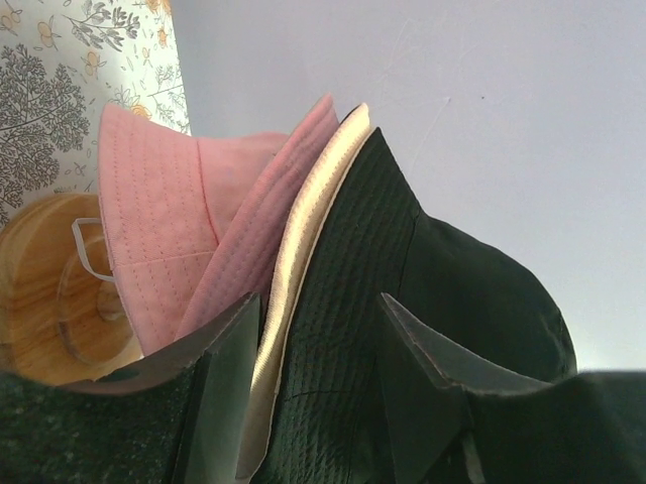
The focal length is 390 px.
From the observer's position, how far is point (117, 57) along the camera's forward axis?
33.8 cm

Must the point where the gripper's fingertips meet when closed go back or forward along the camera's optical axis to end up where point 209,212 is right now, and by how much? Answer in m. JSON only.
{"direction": "forward", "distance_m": 0.043}

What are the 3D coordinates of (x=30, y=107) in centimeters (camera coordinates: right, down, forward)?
(-18.7, -8.9, 24.7)

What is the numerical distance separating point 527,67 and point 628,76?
0.13m

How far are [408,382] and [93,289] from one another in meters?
0.26

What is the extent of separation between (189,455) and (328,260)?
97mm

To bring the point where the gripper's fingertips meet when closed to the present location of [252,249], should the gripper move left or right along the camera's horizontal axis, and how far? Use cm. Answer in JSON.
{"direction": "left", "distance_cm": 2.5}

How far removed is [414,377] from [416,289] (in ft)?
0.32

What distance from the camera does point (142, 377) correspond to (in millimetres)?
68

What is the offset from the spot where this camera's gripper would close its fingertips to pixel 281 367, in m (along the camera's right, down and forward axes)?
(-0.013, 0.028, 0.001)

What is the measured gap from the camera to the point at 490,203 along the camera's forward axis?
578 mm

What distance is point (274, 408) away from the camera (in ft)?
0.49

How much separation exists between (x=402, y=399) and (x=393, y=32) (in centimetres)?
50.7

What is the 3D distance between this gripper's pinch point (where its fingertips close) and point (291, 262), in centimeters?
1.6

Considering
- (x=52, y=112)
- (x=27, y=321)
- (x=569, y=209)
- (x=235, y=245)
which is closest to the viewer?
(x=235, y=245)

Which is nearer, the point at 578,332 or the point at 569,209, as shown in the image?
the point at 569,209

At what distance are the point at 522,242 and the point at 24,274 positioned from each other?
1.996 ft

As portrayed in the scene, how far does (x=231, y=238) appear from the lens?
152mm

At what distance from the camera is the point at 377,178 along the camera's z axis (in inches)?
6.73

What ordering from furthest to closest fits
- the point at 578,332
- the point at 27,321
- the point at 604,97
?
the point at 578,332, the point at 604,97, the point at 27,321

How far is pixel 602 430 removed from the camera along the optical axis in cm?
3.2

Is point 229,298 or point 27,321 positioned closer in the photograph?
point 229,298

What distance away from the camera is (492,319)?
0.19 m

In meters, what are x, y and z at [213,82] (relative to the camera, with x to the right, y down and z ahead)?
(-0.150, -0.223, 0.525)

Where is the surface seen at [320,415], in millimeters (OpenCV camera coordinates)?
(-2, 68, 157)

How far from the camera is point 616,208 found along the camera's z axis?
0.56 m

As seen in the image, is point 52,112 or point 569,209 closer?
point 52,112
